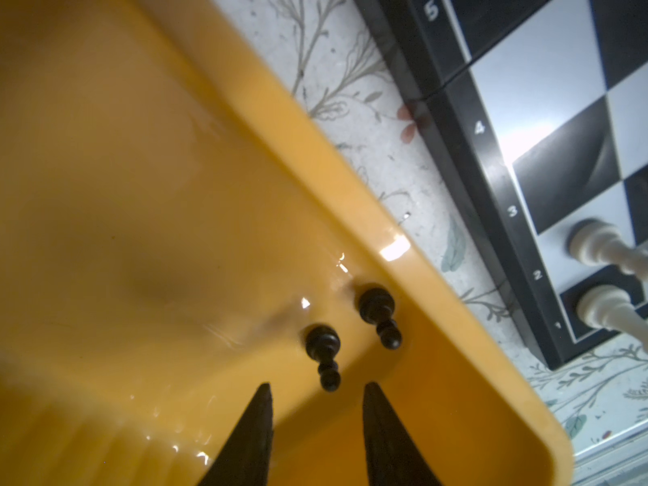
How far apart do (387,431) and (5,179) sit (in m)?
0.14

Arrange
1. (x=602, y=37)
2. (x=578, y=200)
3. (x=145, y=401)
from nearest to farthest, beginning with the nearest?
(x=602, y=37), (x=578, y=200), (x=145, y=401)

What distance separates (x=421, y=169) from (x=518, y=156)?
0.03 metres

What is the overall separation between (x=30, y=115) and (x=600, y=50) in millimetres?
167

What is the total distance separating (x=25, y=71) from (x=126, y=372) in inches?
4.30

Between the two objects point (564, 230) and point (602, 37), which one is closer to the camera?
point (602, 37)

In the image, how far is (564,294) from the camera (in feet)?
0.38

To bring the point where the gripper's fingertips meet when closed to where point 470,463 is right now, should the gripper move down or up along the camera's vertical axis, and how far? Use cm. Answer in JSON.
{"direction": "down", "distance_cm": 2.4}

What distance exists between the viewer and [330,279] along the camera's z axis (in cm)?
11.4

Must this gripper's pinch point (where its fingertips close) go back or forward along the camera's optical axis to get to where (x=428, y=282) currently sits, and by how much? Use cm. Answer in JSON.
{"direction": "back", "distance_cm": 5.2}

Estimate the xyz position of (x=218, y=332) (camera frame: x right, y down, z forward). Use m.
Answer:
(-0.046, 0.036, 0.117)

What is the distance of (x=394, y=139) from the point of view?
0.10m

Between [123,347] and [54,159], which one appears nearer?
[54,159]

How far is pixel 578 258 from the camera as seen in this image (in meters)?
0.10

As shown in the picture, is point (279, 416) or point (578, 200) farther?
point (279, 416)

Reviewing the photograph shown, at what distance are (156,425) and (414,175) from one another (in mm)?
164

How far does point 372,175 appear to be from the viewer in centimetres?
10.3

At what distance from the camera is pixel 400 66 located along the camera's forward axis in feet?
0.27

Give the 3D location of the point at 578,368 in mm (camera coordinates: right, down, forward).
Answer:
(151, 69, 165)

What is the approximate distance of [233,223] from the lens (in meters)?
0.10

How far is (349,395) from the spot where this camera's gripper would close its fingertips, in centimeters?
5.7

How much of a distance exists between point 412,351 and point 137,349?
0.12 m

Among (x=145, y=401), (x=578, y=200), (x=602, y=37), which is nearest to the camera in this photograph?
(x=602, y=37)

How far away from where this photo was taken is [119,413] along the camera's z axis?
0.417ft

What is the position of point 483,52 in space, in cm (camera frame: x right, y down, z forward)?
(4.4, -4.9, 7.7)

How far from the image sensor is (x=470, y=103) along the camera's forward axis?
8.2 cm

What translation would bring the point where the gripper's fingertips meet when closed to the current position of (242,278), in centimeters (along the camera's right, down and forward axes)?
(-2.9, -3.8, 1.4)
